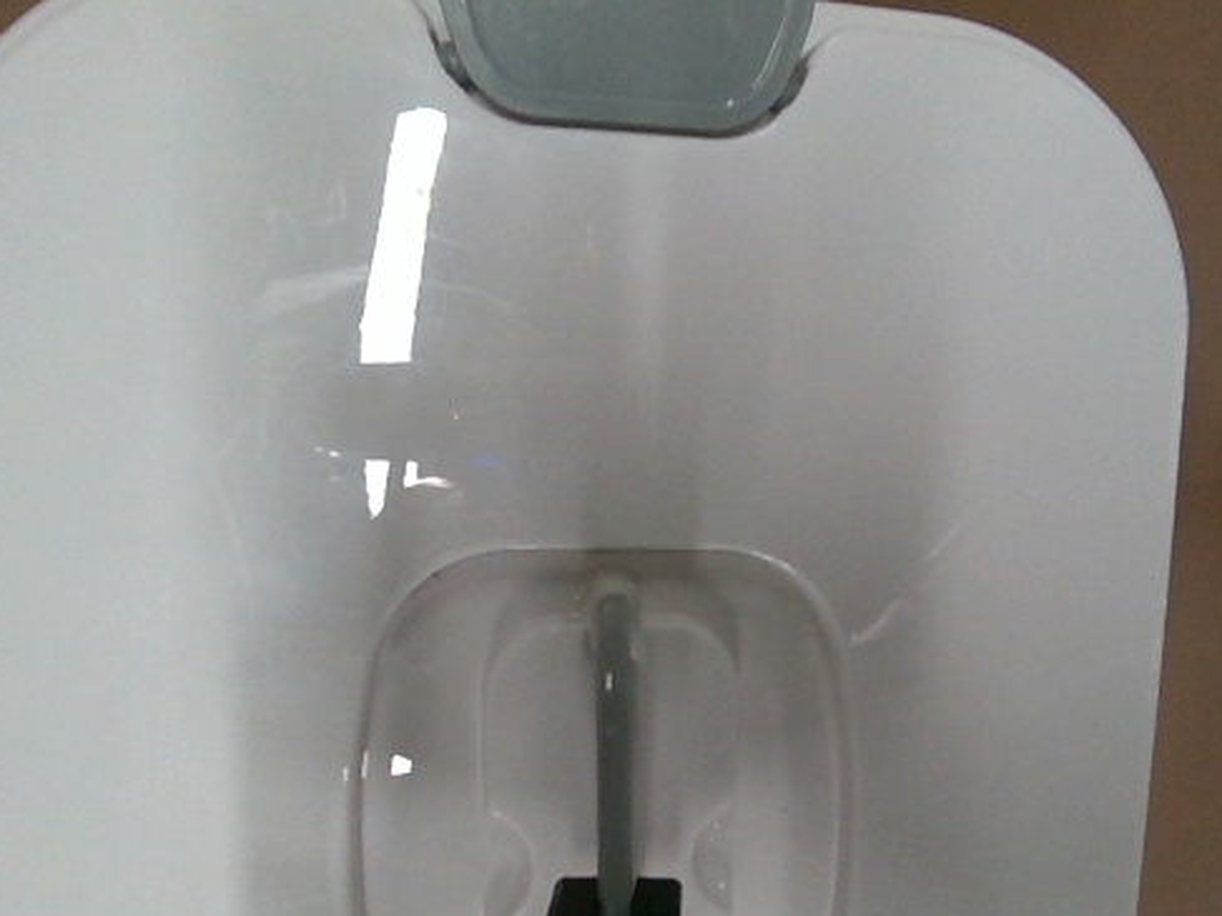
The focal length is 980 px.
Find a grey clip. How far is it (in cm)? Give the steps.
Pixel: (613, 43)
Edge pixels: (455, 45), (804, 45)
Apparent size = 804 - 455 = 349 px
Actual size: about 6.1 cm
Distance = focal length * actual size / apparent size = 980 * 6.1 / 349 = 17.1 cm
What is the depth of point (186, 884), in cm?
18.0
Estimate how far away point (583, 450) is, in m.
0.18
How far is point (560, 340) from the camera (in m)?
0.18
